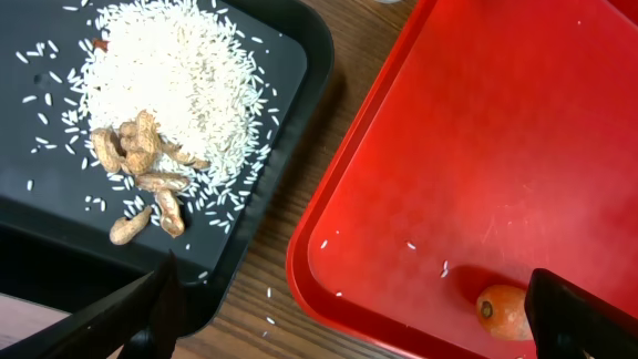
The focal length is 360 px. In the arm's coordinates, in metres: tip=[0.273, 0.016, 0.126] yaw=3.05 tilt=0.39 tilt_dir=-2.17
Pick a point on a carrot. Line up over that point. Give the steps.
Carrot: pixel (501, 299)
Where the gripper would land: (312, 193)
Gap right in the image ≈ 0.124 m
Gap up in the image ≈ -0.074 m
Image right, in the arm's axes = (cos(yaw), sin(yaw)) = (cos(3.05), sin(3.05)) = (-0.996, 0.091)
Image up, in the arm's axes = (-sin(yaw), cos(yaw)) = (-0.091, -0.996)
Move = gap right * image right + gap up * image up = 0.124 * (-0.996, 0.091) + (-0.074) * (-0.091, -0.996) = (-0.117, 0.085) m
Goal = tip + move = (0.273, 0.016) + (-0.117, 0.085) = (0.156, 0.101) m
Distance to move = sqrt((-0.117)^2 + 0.085^2) = 0.145 m
Lined up before moving (within 0.02 m)? 0.145 >= 0.02, so no
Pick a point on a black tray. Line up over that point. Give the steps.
Black tray: pixel (64, 268)
Where the gripper would land: (312, 193)
Gap right in the image ≈ -0.139 m
Gap up in the image ≈ -0.042 m
Image right, in the arm's axes = (cos(yaw), sin(yaw)) = (cos(3.05), sin(3.05)) = (-0.996, 0.091)
Image up, in the arm's axes = (-sin(yaw), cos(yaw)) = (-0.091, -0.996)
Move = gap right * image right + gap up * image up = -0.139 * (-0.996, 0.091) + (-0.042) * (-0.091, -0.996) = (0.142, 0.029) m
Goal = tip + move = (0.273, 0.016) + (0.142, 0.029) = (0.415, 0.045) m
Distance to move = sqrt(0.142^2 + 0.029^2) = 0.145 m
Lined up before moving (within 0.02 m)? 0.145 >= 0.02, so no
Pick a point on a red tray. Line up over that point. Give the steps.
Red tray: pixel (521, 163)
Where the gripper would land: (312, 193)
Gap right in the image ≈ 0.150 m
Gap up in the image ≈ 0.015 m
Image right, in the arm's axes = (cos(yaw), sin(yaw)) = (cos(3.05), sin(3.05)) = (-0.996, 0.091)
Image up, in the arm's axes = (-sin(yaw), cos(yaw)) = (-0.091, -0.996)
Move = gap right * image right + gap up * image up = 0.150 * (-0.996, 0.091) + 0.015 * (-0.091, -0.996) = (-0.151, -0.001) m
Goal = tip + move = (0.273, 0.016) + (-0.151, -0.001) = (0.122, 0.015) m
Distance to move = sqrt((-0.151)^2 + (-0.001)^2) = 0.151 m
Lined up before moving (within 0.02 m)? 0.151 >= 0.02, so no
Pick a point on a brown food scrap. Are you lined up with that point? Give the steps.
Brown food scrap: pixel (126, 227)
Where the gripper would land: (312, 193)
Gap right in the image ≈ -0.108 m
Gap up in the image ≈ -0.021 m
Image right, in the arm's axes = (cos(yaw), sin(yaw)) = (cos(3.05), sin(3.05)) = (-0.996, 0.091)
Image up, in the arm's axes = (-sin(yaw), cos(yaw)) = (-0.091, -0.996)
Move = gap right * image right + gap up * image up = -0.108 * (-0.996, 0.091) + (-0.021) * (-0.091, -0.996) = (0.109, 0.011) m
Goal = tip + move = (0.273, 0.016) + (0.109, 0.011) = (0.382, 0.027) m
Distance to move = sqrt(0.109^2 + 0.011^2) = 0.110 m
Lined up (within 0.02 m)? 0.110 >= 0.02, so no
